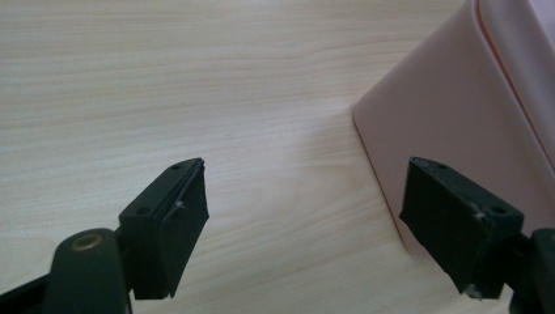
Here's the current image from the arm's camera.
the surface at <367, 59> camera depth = 27cm.
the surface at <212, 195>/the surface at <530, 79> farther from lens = The surface at <212, 195>.
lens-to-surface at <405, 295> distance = 22cm.
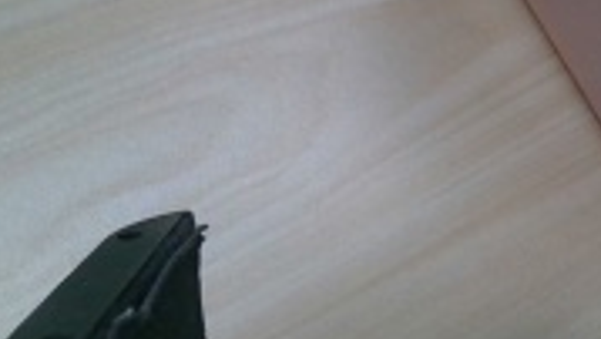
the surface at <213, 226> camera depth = 19cm.
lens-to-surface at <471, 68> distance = 21cm.
